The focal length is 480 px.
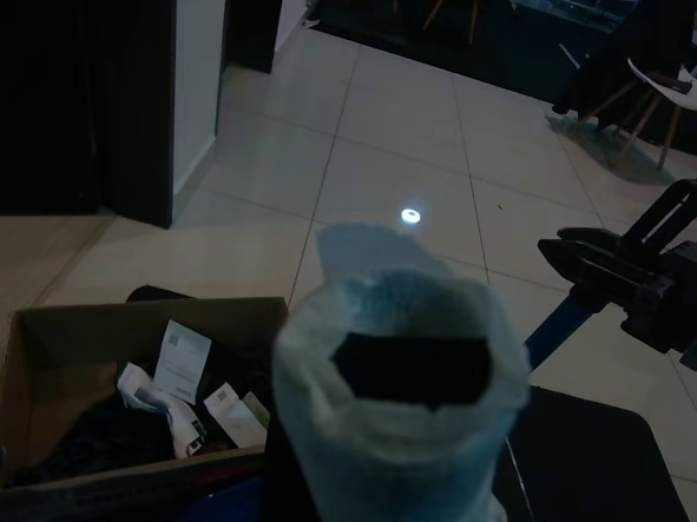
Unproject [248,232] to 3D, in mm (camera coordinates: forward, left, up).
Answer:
(1141, 244, 68)

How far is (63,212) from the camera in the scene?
40.40 inches

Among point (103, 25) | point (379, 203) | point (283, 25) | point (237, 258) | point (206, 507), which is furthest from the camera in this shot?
point (283, 25)

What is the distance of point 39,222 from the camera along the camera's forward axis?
1.00 meters

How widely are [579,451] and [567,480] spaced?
0.08m

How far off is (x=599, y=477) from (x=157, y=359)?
0.83 metres

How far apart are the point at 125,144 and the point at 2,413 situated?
0.59m

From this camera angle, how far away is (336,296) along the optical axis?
14.1 centimetres

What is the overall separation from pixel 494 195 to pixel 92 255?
3.969ft

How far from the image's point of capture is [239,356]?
0.82 meters

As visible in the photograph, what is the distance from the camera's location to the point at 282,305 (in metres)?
0.79

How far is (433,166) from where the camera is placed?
1.62 meters

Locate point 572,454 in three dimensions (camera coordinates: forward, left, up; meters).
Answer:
(0.915, -0.436, -0.377)

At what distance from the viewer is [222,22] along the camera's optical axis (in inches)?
42.58

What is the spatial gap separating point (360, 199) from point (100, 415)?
2.915ft

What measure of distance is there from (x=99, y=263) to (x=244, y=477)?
562 millimetres

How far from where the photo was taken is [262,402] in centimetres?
75.6

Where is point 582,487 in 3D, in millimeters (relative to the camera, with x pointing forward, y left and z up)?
(865, -430, -418)

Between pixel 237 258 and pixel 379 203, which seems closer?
pixel 237 258

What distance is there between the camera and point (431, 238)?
1315 mm

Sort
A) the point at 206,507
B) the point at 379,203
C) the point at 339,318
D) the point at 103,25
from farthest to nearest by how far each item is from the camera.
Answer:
the point at 379,203 → the point at 103,25 → the point at 206,507 → the point at 339,318

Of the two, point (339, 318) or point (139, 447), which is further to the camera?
point (139, 447)

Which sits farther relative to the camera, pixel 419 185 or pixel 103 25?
pixel 419 185
